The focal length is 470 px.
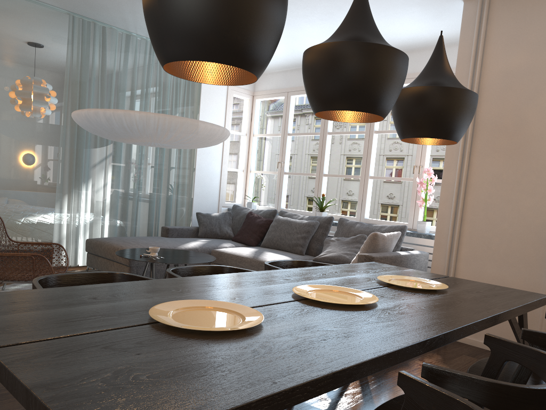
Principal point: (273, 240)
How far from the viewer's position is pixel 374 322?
1615 millimetres

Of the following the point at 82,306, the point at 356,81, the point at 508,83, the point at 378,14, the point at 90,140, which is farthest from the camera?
the point at 90,140

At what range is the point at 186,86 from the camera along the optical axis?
6.11 m

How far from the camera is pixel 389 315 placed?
1.73 m

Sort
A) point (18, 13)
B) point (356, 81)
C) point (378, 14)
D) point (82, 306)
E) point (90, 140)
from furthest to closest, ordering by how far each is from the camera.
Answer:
point (90, 140) > point (18, 13) > point (378, 14) > point (356, 81) > point (82, 306)

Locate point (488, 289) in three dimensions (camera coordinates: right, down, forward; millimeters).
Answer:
(1145, 261, 2509)

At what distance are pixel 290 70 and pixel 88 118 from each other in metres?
3.30

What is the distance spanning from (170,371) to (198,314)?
0.48 meters

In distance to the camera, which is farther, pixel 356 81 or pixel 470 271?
pixel 470 271

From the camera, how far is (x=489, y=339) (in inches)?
63.7

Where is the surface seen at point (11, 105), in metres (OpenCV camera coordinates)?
(-2.60, -1.34, 4.68)

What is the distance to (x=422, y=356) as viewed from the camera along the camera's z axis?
3436 mm

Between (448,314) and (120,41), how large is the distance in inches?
197

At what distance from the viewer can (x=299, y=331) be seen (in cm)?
142

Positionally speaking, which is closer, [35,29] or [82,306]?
[82,306]

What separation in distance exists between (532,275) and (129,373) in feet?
11.1

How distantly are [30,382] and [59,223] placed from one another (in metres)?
4.67

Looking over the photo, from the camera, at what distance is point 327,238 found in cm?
505

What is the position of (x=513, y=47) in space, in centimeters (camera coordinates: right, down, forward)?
(184, -147, 360)

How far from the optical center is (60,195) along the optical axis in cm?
514

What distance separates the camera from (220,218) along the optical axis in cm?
614

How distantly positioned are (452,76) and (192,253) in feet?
9.05

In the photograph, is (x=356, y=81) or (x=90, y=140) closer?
(x=356, y=81)
